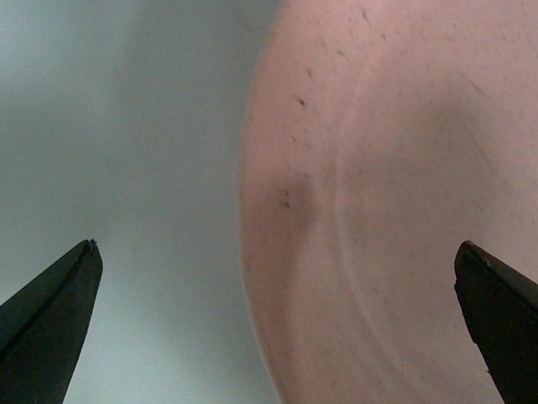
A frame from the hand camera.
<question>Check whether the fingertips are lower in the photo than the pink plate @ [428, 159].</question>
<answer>Yes.</answer>
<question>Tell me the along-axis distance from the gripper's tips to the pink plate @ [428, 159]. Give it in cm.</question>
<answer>4.2 cm.</answer>
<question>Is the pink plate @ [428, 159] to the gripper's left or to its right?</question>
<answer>Right.</answer>
